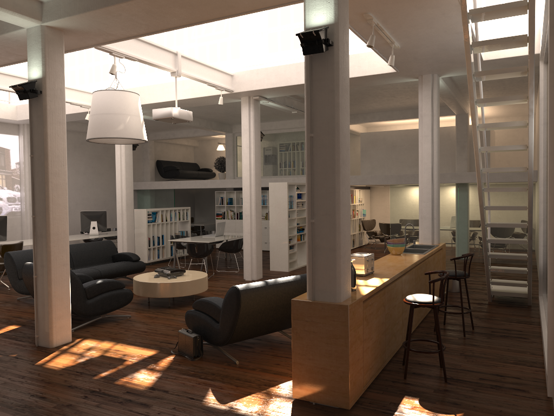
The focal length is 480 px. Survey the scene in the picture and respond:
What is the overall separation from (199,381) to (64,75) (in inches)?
205

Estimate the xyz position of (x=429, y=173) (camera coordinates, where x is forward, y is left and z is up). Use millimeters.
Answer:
(10828, -3449, 788)

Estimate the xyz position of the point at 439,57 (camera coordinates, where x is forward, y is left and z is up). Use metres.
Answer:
(9.44, -3.20, 2.95)

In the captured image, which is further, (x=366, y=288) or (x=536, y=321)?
(x=536, y=321)

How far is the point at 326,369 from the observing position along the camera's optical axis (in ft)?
17.4

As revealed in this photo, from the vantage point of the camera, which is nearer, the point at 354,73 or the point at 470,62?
the point at 470,62

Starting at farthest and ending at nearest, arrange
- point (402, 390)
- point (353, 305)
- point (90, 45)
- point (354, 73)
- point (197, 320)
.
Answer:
point (354, 73) → point (90, 45) → point (197, 320) → point (402, 390) → point (353, 305)

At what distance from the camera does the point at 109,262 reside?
13.1 m

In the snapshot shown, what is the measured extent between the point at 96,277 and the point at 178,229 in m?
6.02

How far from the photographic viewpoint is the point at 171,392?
576cm

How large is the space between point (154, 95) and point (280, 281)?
340 inches

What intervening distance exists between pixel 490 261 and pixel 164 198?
13886mm

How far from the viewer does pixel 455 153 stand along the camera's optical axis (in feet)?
56.2

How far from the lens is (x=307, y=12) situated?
530cm

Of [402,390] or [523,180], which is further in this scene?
[523,180]

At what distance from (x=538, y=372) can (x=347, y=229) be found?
3.32 metres

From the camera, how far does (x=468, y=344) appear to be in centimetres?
744

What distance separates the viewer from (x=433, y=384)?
589 cm

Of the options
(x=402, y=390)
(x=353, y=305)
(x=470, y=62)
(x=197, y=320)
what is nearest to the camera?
(x=353, y=305)

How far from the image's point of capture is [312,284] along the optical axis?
5.35 metres

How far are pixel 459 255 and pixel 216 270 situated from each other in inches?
321

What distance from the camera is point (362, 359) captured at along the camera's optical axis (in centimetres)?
557

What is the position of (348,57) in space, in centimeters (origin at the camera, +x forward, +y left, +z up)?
(546, -82, 172)
